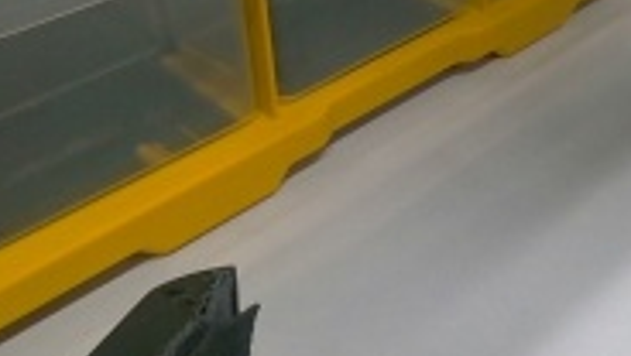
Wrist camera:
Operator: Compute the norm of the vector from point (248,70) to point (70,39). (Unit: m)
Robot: 0.067
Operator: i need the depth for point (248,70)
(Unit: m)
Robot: 0.274
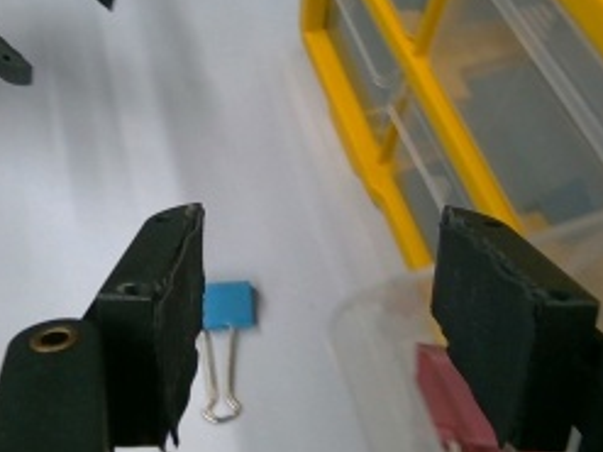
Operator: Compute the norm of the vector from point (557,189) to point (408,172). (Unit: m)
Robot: 0.122
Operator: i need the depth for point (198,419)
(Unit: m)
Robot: 0.292
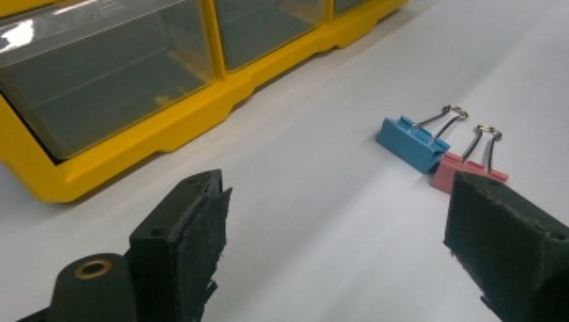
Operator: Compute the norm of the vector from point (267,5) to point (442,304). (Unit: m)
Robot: 0.228
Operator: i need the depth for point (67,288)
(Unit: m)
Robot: 0.062
